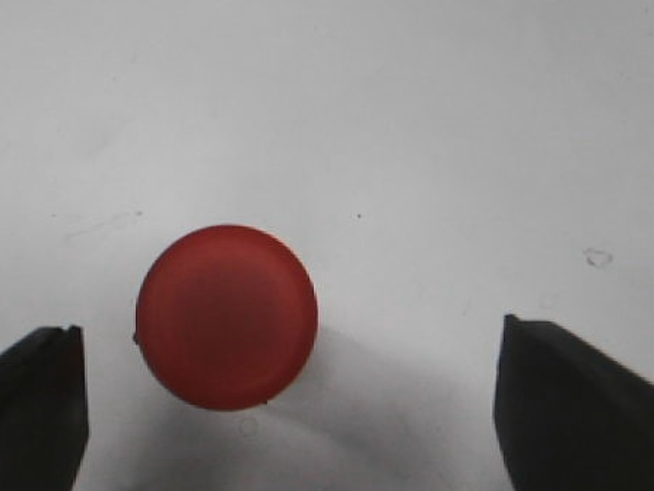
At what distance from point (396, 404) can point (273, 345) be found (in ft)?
0.29

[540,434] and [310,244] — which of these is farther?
[310,244]

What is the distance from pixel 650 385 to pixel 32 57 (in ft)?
0.70

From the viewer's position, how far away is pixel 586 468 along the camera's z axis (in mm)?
93

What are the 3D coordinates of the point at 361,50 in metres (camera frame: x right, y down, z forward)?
(0.012, -0.069, 0.252)

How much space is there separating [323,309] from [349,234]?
26mm

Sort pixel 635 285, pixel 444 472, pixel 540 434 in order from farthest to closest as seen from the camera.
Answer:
pixel 635 285, pixel 444 472, pixel 540 434

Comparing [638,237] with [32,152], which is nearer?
[32,152]

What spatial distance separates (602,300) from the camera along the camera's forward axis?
0.24 meters

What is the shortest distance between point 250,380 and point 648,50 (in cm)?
20.5

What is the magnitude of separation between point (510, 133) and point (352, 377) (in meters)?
0.10

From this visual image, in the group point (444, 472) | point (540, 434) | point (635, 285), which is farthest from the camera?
point (635, 285)

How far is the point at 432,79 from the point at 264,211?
77 mm

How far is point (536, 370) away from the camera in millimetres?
107

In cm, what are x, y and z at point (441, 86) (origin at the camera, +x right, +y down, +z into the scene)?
(4.1, -5.6, 25.3)

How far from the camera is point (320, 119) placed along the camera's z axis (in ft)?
0.80

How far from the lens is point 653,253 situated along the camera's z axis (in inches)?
9.88

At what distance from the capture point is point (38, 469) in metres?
0.10

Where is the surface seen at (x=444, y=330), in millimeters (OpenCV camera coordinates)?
(38, 27, 236)

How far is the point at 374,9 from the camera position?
0.26 meters

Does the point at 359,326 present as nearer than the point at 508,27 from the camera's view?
Yes

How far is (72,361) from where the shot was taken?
0.11 meters

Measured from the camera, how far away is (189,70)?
241 mm
